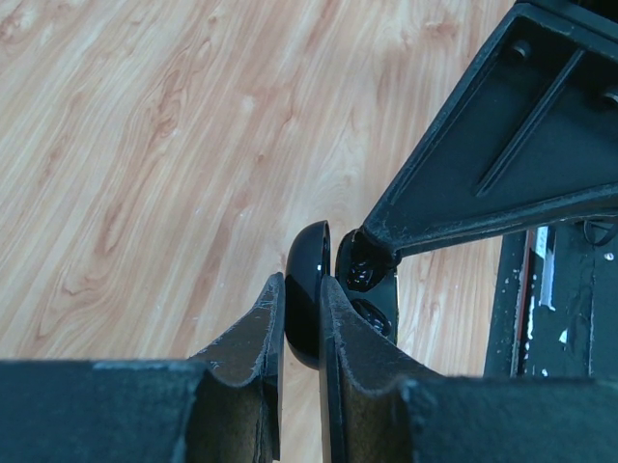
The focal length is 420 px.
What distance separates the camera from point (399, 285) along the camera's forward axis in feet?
1.299

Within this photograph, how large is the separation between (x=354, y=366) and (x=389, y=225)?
6.8 cm

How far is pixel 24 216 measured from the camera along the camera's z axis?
0.368m

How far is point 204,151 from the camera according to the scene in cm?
41.4

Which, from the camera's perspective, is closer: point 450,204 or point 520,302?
point 450,204

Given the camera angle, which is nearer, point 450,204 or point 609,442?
point 609,442

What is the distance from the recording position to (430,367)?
37.4 cm

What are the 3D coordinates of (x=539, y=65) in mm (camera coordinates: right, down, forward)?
(70, -51, 127)

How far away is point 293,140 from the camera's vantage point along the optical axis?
43.3cm

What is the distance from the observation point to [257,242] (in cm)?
39.0

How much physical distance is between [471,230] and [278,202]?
29.1cm

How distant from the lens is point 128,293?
14.12 inches

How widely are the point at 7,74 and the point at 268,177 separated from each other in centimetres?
28.0

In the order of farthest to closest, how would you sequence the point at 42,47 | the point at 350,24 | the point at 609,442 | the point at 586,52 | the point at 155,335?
the point at 350,24 → the point at 42,47 → the point at 155,335 → the point at 586,52 → the point at 609,442

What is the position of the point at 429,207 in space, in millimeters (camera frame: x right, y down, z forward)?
(38, -7, 132)

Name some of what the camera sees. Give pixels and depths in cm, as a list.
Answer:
- earbud (361,272): 15.6 cm
- glossy black charging case (307,289): 14.0 cm

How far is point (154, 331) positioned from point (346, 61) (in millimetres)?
353

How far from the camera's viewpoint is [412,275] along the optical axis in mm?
401
